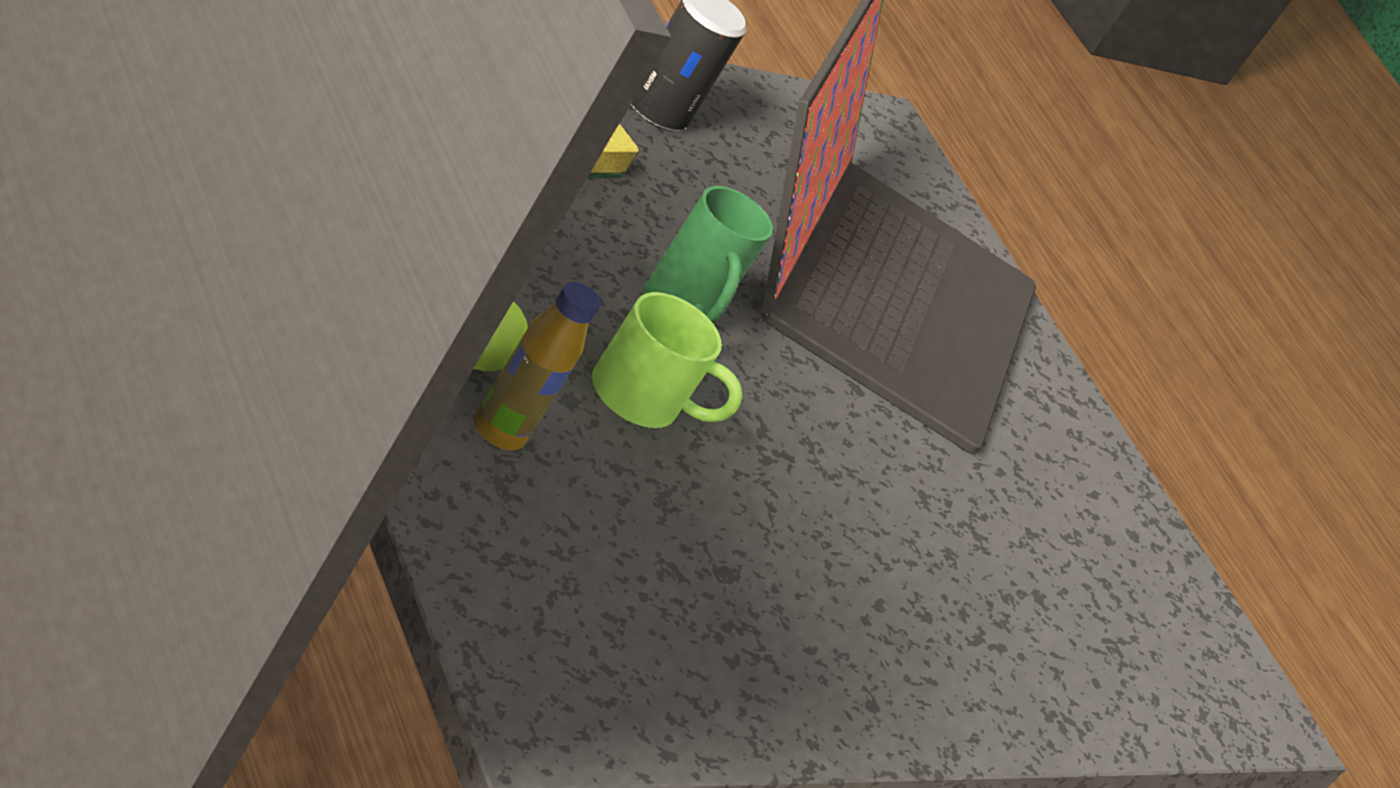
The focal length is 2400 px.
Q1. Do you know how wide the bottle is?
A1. Approx. 0.04 metres.

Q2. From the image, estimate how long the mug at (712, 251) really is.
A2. Approx. 0.10 metres.

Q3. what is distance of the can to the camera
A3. Approx. 2.20 metres.

